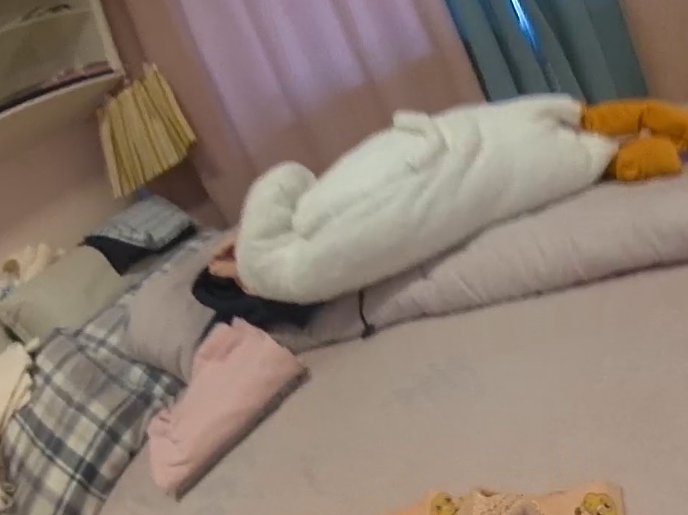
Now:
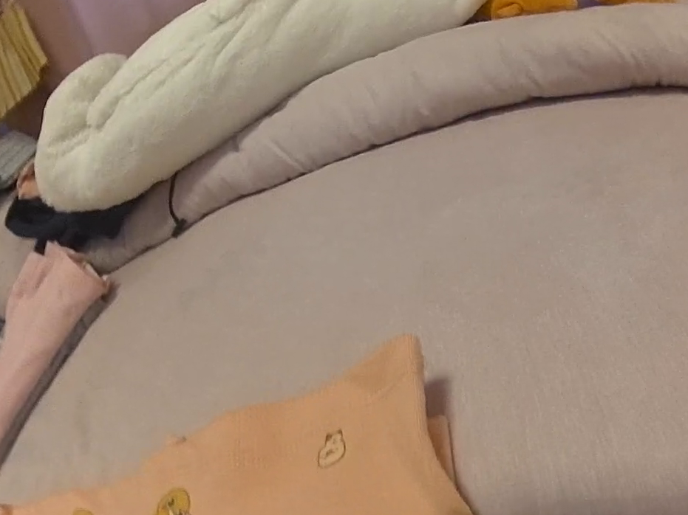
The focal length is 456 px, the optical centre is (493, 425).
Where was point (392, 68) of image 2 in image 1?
[553, 232]
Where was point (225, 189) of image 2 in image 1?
[413, 307]
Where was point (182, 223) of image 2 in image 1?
[370, 328]
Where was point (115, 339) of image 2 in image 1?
[326, 413]
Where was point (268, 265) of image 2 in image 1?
[476, 381]
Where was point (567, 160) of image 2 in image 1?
[684, 325]
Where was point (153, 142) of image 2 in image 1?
[358, 259]
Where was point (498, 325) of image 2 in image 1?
[649, 439]
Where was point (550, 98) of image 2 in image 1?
[669, 263]
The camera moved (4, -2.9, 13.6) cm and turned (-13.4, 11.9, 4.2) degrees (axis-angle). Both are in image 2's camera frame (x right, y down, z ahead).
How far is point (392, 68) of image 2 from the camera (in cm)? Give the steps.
Match in image 1: (553, 232)
Lens distortion: too large to triangulate
Depth by eye ≈ 29.9 cm
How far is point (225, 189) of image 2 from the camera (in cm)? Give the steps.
Match in image 1: (413, 307)
Lens distortion: too large to triangulate
Depth by eye ≈ 35.9 cm
